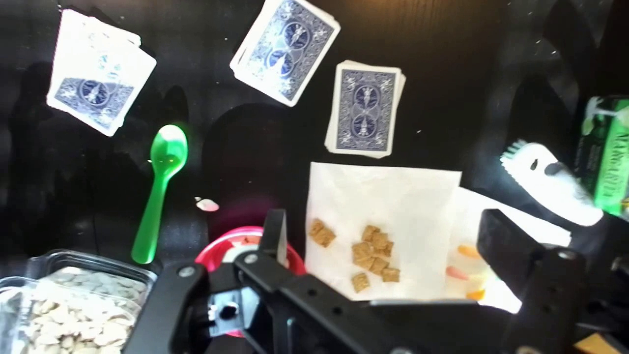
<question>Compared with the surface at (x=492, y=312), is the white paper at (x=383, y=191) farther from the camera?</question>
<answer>Yes.</answer>
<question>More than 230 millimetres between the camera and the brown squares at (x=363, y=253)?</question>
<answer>Yes.</answer>
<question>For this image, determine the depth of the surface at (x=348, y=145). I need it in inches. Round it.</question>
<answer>15 inches.</answer>
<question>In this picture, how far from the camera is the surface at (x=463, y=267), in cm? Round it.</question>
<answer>43 centimetres.</answer>
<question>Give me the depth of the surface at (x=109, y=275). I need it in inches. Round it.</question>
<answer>16 inches.</answer>
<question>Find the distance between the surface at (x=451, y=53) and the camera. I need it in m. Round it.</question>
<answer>0.36 metres.</answer>
